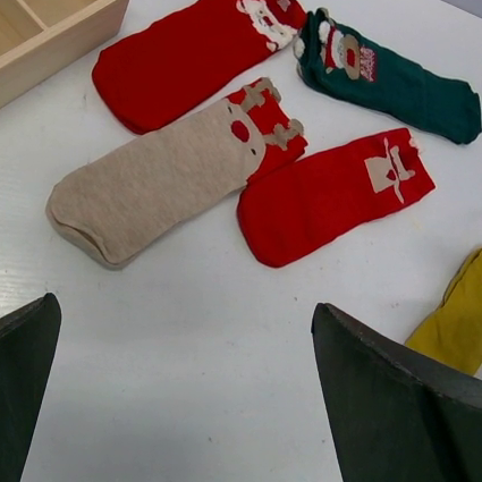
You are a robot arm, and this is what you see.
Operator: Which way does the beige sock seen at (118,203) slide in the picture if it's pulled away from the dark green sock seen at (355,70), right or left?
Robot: left
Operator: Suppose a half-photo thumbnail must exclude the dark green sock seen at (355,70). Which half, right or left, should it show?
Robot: left
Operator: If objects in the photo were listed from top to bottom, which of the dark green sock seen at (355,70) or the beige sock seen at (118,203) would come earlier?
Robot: the dark green sock
